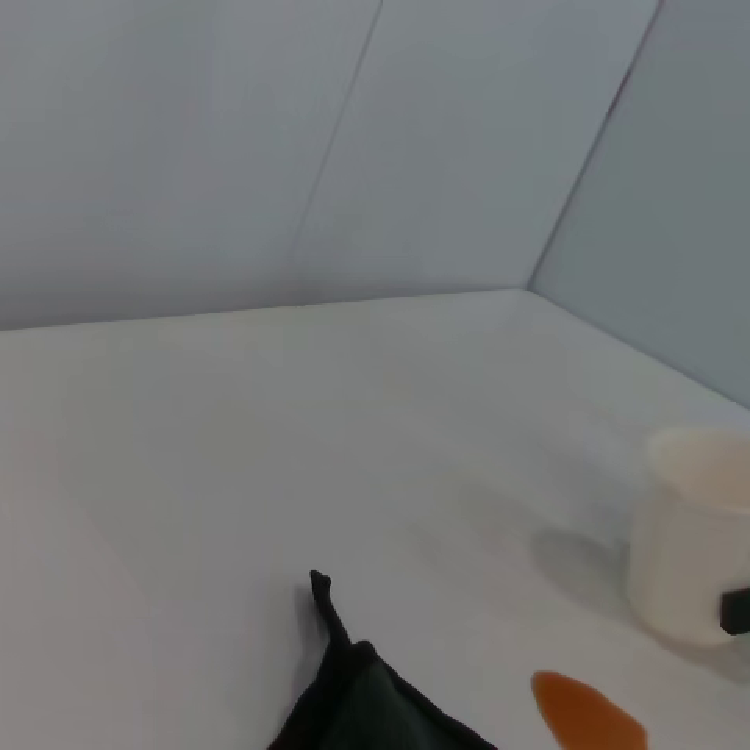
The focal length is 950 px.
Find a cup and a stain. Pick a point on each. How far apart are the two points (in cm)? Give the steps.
Cup: at (705, 530), depth ≈ 40.7 cm
Stain: at (588, 710), depth ≈ 37.6 cm
Gap in the image plane ≈ 8.9 cm
Depth gap = 40.7 - 37.6 = 3.1 cm
Total distance = √(gap in the image plane² + depth gap²) = √(8.9² + 3.1²) = 9.4 cm
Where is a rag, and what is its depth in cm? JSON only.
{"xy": [367, 710], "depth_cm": 29.7}
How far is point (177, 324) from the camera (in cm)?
55.9
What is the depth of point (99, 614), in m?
0.322
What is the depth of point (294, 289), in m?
0.680
